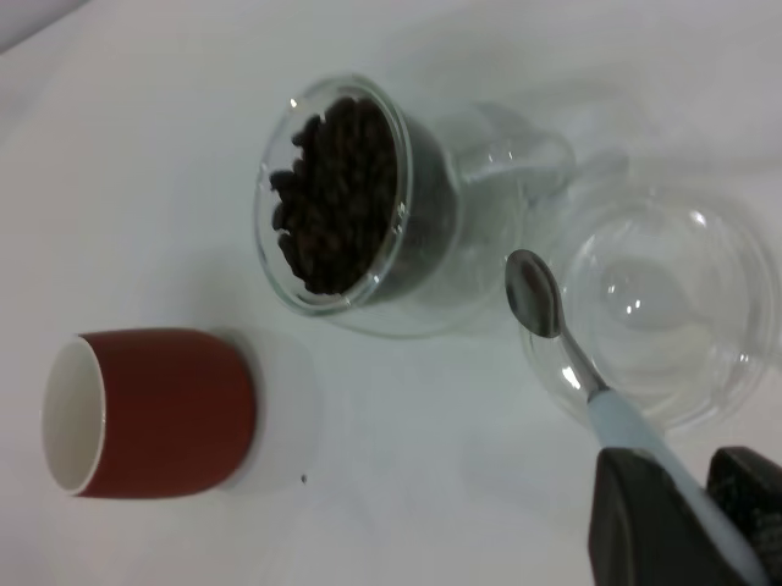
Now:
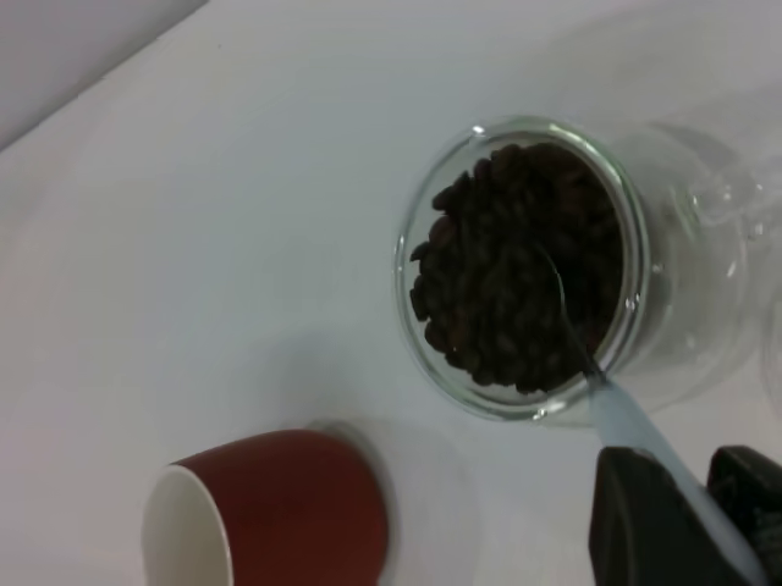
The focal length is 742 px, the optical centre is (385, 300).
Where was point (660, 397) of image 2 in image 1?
[460, 326]
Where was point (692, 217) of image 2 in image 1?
[502, 184]
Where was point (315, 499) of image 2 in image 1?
[191, 383]
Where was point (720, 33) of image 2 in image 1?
[546, 38]
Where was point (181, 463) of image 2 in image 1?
[84, 336]
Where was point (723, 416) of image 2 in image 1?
[499, 344]
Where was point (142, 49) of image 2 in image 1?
out of view
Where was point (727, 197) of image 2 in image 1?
[528, 171]
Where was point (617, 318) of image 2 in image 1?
[391, 239]
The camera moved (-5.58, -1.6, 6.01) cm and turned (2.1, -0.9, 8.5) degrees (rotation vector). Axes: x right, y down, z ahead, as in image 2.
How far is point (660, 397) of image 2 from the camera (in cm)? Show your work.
Same point in image 1: (460, 326)
Lens distortion: small
Without the rotation = (460, 326) rotated by (-2.1, 0.9, -8.5) degrees = (477, 341)
Parallax in x = 477 - 660 = -183 px
Pixels from centre = 477 - 385 = 92 px
Depth = (focal length * move right - pixels from centre * move ahead) / parallax = (742 * (-5.58) - 92 * 6.01) / (-183) = (-4140.36 - 552.92) / (-183) = -4693.28 / (-183) = 25.6 cm
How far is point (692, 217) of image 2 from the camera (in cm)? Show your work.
Same point in image 1: (502, 184)
Lens distortion: small
Without the rotation = (502, 184) rotated by (-2.1, 0.9, -8.5) degrees = (497, 195)
Parallax in x = 497 - 692 = -195 px
Pixels from centre = 497 - 385 = 112 px
Depth = (focal length * move right - pixels from centre * move ahead) / parallax = (742 * (-5.58) - 112 * 6.01) / (-195) = (-4140.36 - 673.12) / (-195) = -4813.48 / (-195) = 24.7 cm
